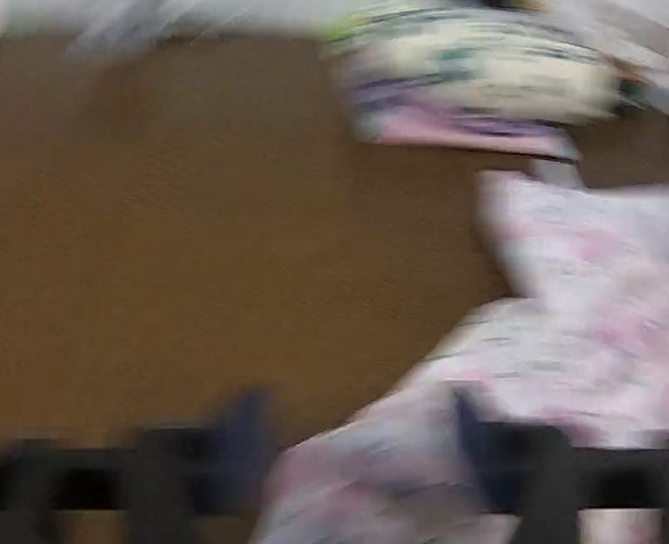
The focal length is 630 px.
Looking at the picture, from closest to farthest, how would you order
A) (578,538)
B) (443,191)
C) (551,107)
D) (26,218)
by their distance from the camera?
(578,538) < (26,218) < (443,191) < (551,107)

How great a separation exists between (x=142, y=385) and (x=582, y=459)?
0.175 metres

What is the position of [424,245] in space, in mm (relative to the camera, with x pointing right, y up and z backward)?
(45, 13, -315)

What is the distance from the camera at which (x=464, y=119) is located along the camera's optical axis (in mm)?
412

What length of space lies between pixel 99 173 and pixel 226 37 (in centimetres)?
23.1

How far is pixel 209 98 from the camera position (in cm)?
40.9

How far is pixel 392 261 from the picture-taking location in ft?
0.985

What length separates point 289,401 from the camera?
9.05 inches

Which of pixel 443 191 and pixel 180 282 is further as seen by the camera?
pixel 443 191

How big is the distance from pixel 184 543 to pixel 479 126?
0.386 metres

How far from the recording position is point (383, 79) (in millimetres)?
412

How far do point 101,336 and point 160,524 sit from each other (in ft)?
0.594

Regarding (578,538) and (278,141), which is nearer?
(578,538)

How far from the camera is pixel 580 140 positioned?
44.0 cm

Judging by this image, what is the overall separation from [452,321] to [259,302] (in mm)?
85

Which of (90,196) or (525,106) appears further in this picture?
(525,106)

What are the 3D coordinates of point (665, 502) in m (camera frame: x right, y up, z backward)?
(0.044, -0.032, -0.072)

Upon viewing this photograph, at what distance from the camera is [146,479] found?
0.280 feet

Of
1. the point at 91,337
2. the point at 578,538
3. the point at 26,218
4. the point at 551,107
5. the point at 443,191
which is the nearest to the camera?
the point at 578,538

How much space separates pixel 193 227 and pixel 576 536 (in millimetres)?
257

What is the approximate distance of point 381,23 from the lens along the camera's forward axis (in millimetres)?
399

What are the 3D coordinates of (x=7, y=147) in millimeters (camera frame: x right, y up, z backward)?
(-195, 71, -332)

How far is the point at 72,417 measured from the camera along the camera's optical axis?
0.684 feet
